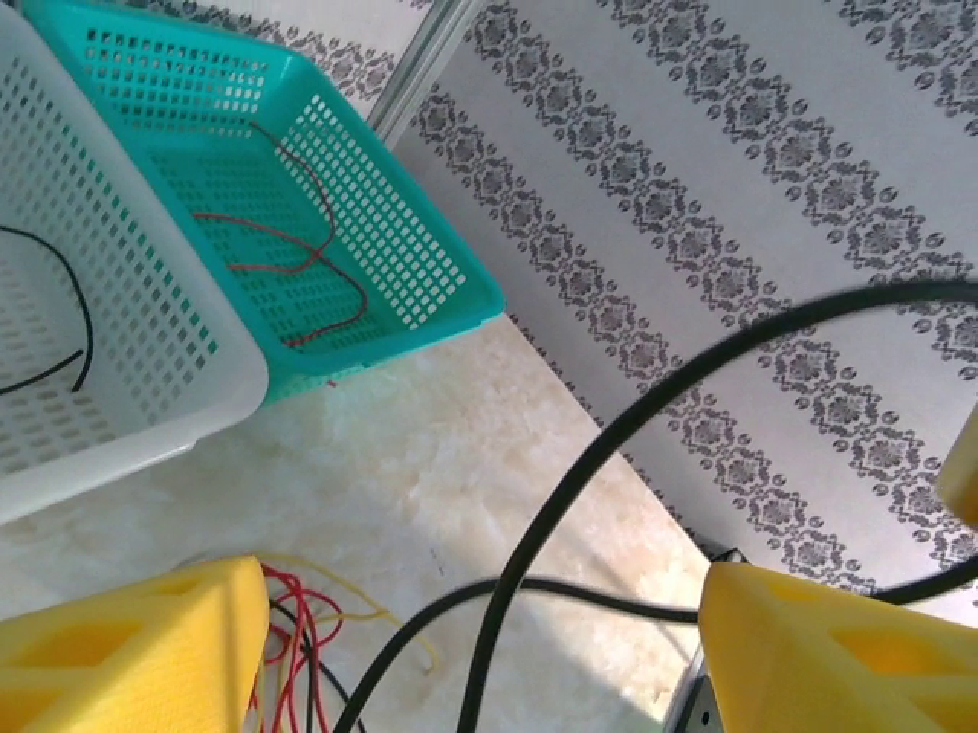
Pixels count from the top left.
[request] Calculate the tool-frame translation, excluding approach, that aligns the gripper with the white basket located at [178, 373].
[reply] left 7.1 in, then down 3.3 in
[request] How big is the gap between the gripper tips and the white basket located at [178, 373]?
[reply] 12.5 in
